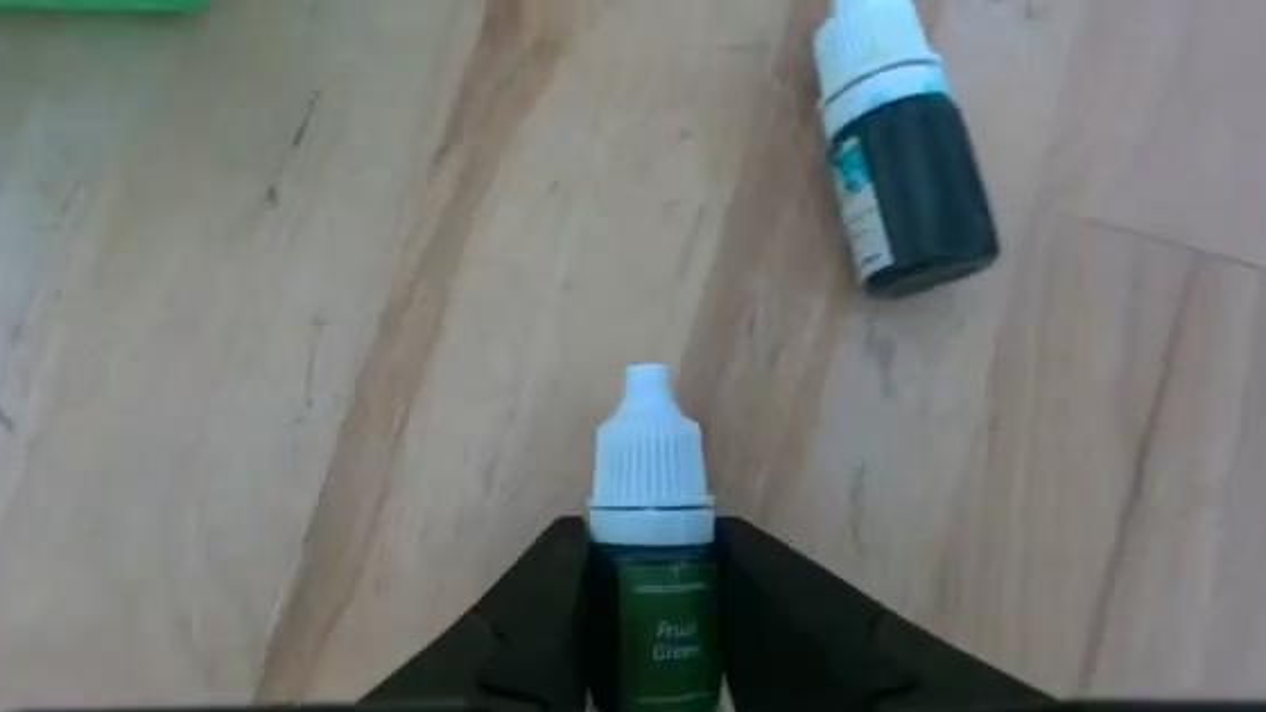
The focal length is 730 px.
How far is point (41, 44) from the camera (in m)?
0.116
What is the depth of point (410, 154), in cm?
11.5
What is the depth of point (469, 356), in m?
0.112
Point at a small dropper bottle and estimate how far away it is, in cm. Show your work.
Location: (654, 663)
Edges: (593, 546), (712, 541)
Size in pixels = √((712 − 593)² + (546 − 541)²) = 119 px
Actual size ≈ 1.6 cm
Distance = focal length × actual size / size in pixels = 730 × 1.6 / 119 = 9.8 cm
